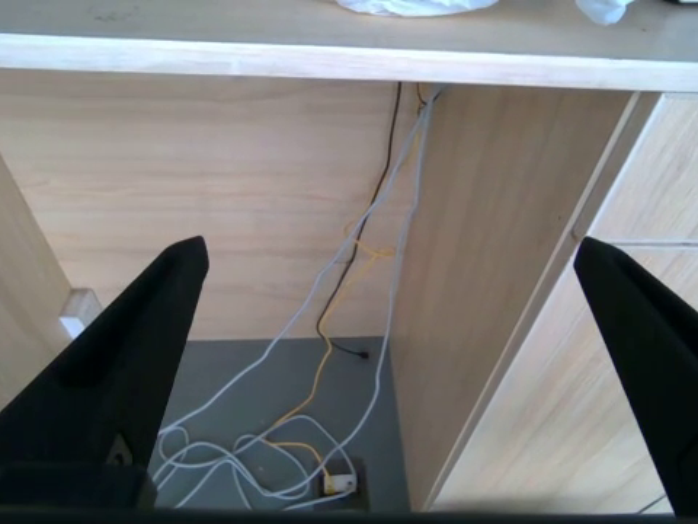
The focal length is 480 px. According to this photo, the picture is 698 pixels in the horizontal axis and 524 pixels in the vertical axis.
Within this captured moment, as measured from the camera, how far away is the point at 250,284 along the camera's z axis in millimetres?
1189

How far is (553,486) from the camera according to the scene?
0.827 m

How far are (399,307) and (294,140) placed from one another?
0.481 metres

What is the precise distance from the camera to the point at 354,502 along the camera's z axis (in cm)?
108.6

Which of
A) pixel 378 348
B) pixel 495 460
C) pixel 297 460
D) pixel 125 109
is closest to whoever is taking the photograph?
pixel 495 460

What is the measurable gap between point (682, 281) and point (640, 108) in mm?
179

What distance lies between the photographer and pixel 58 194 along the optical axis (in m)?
0.977

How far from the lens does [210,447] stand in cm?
115.4

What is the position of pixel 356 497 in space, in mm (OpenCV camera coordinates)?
(21, 535, 1091)

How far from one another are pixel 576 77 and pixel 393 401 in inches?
43.50

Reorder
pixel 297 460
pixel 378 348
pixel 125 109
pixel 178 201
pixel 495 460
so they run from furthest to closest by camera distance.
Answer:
pixel 378 348
pixel 297 460
pixel 178 201
pixel 125 109
pixel 495 460

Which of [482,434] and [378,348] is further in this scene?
[378,348]

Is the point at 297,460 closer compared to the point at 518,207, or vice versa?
the point at 518,207

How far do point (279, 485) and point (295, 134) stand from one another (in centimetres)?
77.2

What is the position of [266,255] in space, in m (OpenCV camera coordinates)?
(-0.184, -0.013, 1.121)

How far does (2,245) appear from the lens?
0.907 m

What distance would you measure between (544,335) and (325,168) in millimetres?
580

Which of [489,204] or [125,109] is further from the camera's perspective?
[125,109]

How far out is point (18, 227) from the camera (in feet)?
3.132

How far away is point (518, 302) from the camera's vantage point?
524 millimetres

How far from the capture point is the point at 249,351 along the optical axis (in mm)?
1318

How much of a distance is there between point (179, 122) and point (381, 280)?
57.1 centimetres

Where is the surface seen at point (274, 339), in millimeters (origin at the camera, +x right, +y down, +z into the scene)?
(-202, 217, 1342)
